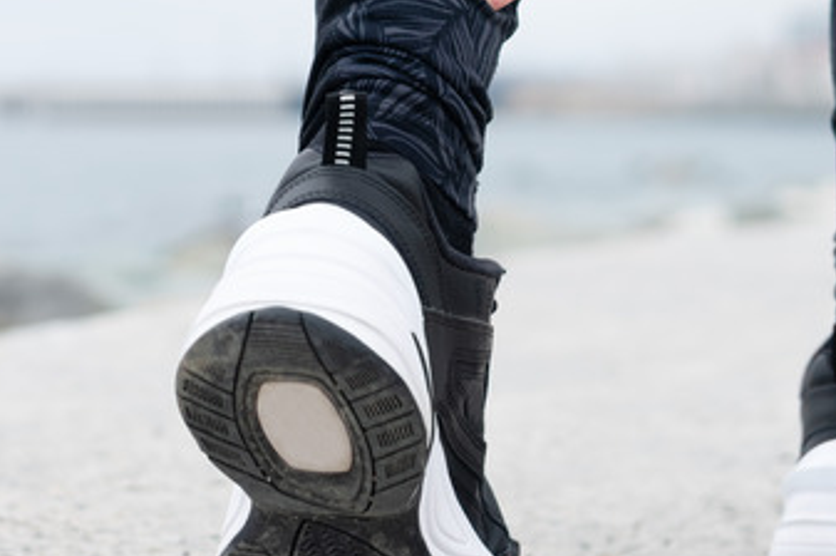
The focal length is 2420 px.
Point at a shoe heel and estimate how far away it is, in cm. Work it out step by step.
Location: (303, 415)
Endpoints: (187, 348), (418, 485)
Apparent size = sqrt((418 - 187)^2 + (485 - 348)^2) = 269 px
Real size: about 8.6 cm
Depth = focal length * real size / apparent size = 2420 * 8.6 / 269 = 77.4 cm
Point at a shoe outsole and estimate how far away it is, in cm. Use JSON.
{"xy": [326, 510], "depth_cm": 80.2}
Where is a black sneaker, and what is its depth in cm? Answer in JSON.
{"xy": [351, 415], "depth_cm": 77.8}
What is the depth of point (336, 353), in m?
0.768
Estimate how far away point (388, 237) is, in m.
0.811
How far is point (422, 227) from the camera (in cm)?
83.0
